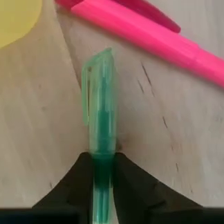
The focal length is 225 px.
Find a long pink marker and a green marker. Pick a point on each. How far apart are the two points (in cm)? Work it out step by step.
Long pink marker: pixel (192, 56), depth ≈ 9.1 cm
Green marker: pixel (99, 104), depth ≈ 9.7 cm
Difference in the image plane ≈ 4.3 cm
Depth difference = 9.7 - 9.1 = 0.6 cm
Distance = sqrt(difference in the image plane^2 + depth difference^2) = sqrt(4.3^2 + 0.6^2) = 4.3 cm
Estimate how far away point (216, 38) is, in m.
0.098
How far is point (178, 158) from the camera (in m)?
0.107
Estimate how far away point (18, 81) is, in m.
0.103
